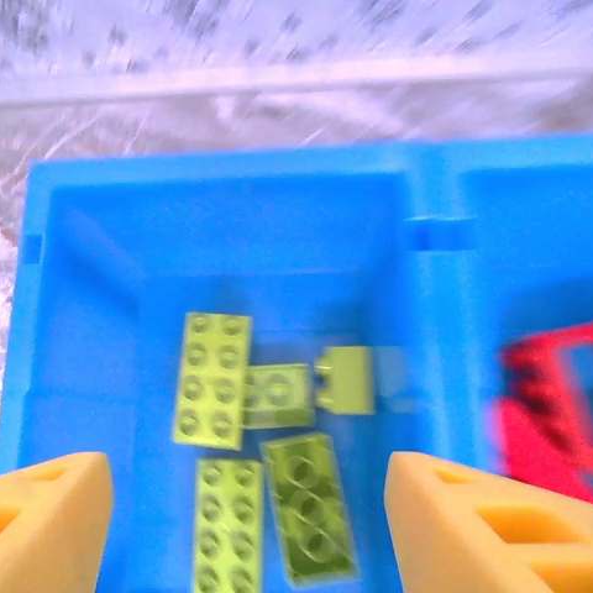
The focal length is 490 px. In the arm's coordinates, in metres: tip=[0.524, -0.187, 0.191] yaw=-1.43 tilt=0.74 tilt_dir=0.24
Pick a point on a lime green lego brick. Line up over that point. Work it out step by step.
Lime green lego brick: at (227, 524)
Where the gripper would land: (276, 455)
Gap right in the image ~ -0.024 m
Gap up in the image ~ -0.031 m
Image right, in the arm's axes = (cos(yaw), sin(yaw)) = (cos(-1.43), sin(-1.43)) = (0.140, -0.990)
Image up, in the arm's axes = (-sin(yaw), cos(yaw)) = (0.990, 0.140)
Move = gap right * image right + gap up * image up = -0.024 * (0.140, -0.990) + (-0.031) * (0.990, 0.140) = (-0.034, 0.019) m
New position = tip + move = (0.524, -0.187) + (-0.034, 0.019) = (0.490, -0.168) m
Length of the move = sqrt((-0.034)**2 + 0.019**2) = 0.039 m
Lined up before the move (within 0.02 m)? 0.039 >= 0.02, so no
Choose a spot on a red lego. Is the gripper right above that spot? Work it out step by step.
Red lego: at (544, 376)
Where the gripper would land: (276, 455)
Gap right in the image ~ 0.126 m
Gap up in the image ~ 0.036 m
Image right, in the arm's axes = (cos(yaw), sin(yaw)) = (cos(-1.43), sin(-1.43)) = (0.140, -0.990)
Image up, in the arm's axes = (-sin(yaw), cos(yaw)) = (0.990, 0.140)
Move = gap right * image right + gap up * image up = 0.126 * (0.140, -0.990) + 0.036 * (0.990, 0.140) = (0.053, -0.120) m
New position = tip + move = (0.524, -0.187) + (0.053, -0.120) = (0.577, -0.307) m
Length of the move = sqrt(0.053**2 + (-0.120)**2) = 0.131 m
Lined up (within 0.02 m)? 0.131 >= 0.02, so no
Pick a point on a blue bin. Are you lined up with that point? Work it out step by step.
Blue bin: at (430, 253)
Where the gripper would land: (276, 455)
Gap right in the image ~ 0.057 m
Gap up in the image ~ 0.068 m
Image right, in the arm's axes = (cos(yaw), sin(yaw)) = (cos(-1.43), sin(-1.43)) = (0.140, -0.990)
Image up, in the arm's axes = (-sin(yaw), cos(yaw)) = (0.990, 0.140)
Move = gap right * image right + gap up * image up = 0.057 * (0.140, -0.990) + 0.068 * (0.990, 0.140) = (0.075, -0.047) m
New position = tip + move = (0.524, -0.187) + (0.075, -0.047) = (0.599, -0.234) m
Length of the move = sqrt(0.075**2 + (-0.047)**2) = 0.089 m
Lined up (within 0.02 m)? 0.089 >= 0.02, so no
